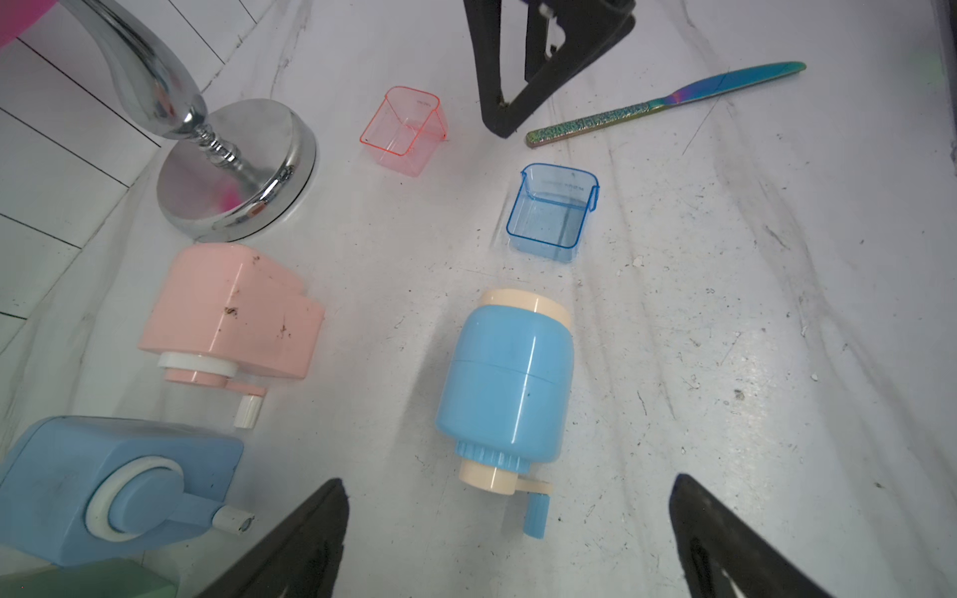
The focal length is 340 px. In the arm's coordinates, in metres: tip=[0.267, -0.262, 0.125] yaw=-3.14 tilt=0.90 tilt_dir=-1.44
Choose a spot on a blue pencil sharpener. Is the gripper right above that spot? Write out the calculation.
Blue pencil sharpener: at (503, 405)
Spot straight below the gripper: (513, 481)
Error right in the image ≈ -0.001 m
Error up in the image ≈ 0.025 m
Image right, in the arm's axes = (cos(yaw), sin(yaw)) = (cos(-3.14), sin(-3.14)) = (-1.000, -0.002)
Image up, in the arm's axes = (-sin(yaw), cos(yaw)) = (0.002, -1.000)
Move = error right × image right + error up × image up = -0.001 × (-1.000, -0.002) + 0.025 × (0.002, -1.000) = (0.001, -0.025) m
New position = tip + move = (0.267, -0.262) + (0.001, -0.025) = (0.268, -0.287) m
Distance to move = √(0.001² + (-0.025)²) = 0.025 m
Lined up (within 0.02 m)? 0.025 ≥ 0.02, so no
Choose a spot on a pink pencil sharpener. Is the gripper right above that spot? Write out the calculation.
Pink pencil sharpener: at (234, 318)
Spot straight below the gripper: (513, 481)
Error right in the image ≈ -0.148 m
Error up in the image ≈ 0.073 m
Image right, in the arm's axes = (cos(yaw), sin(yaw)) = (cos(-3.14), sin(-3.14)) = (-1.000, -0.002)
Image up, in the arm's axes = (-sin(yaw), cos(yaw)) = (0.002, -1.000)
Move = error right × image right + error up × image up = -0.148 × (-1.000, -0.002) + 0.073 × (0.002, -1.000) = (0.148, -0.073) m
New position = tip + move = (0.267, -0.262) + (0.148, -0.073) = (0.415, -0.335) m
Distance to move = √(0.148² + (-0.073)²) = 0.165 m
Lined up (within 0.02 m)? 0.165 ≥ 0.02, so no
